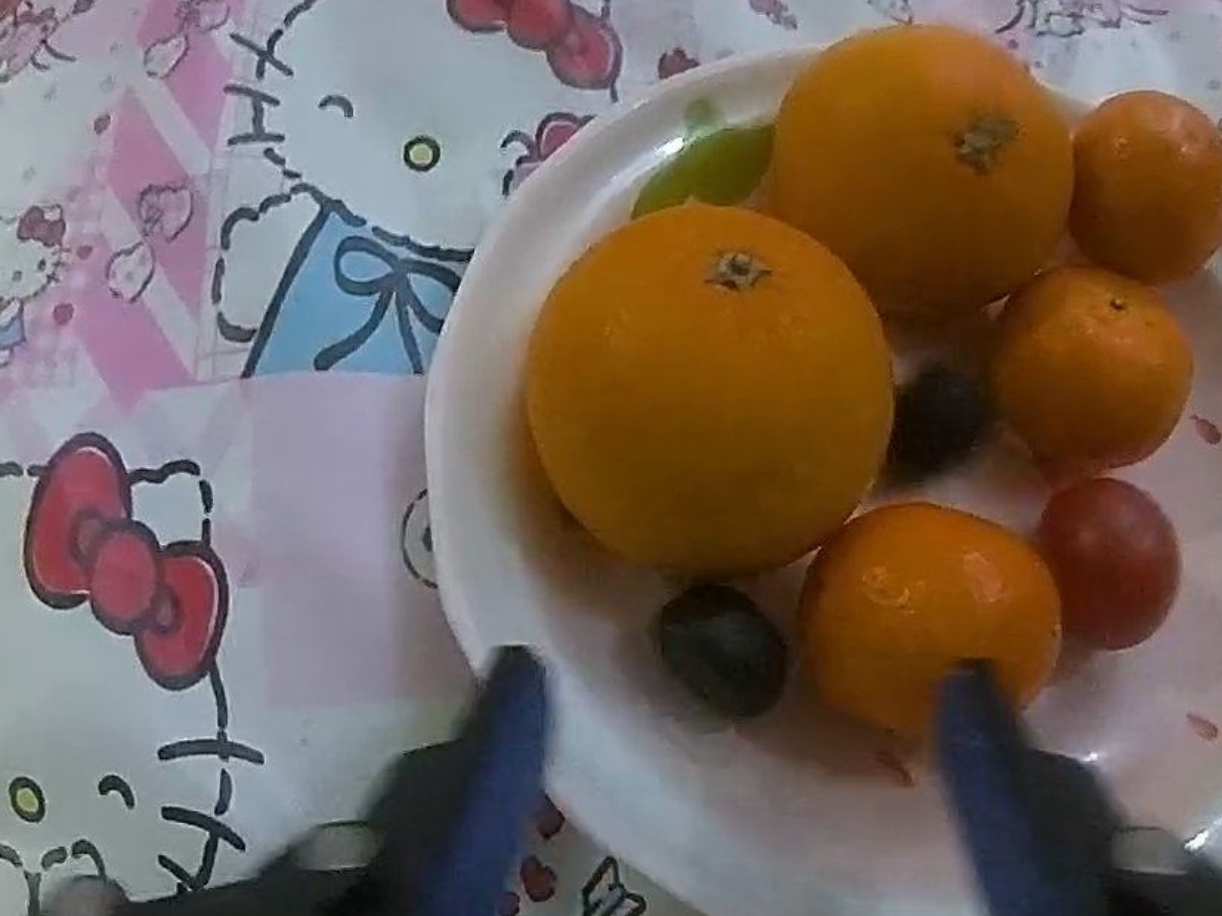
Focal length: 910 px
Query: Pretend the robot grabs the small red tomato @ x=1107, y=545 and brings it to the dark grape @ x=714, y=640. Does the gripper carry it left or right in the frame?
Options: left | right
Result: left
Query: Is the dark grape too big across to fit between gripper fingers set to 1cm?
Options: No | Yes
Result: Yes
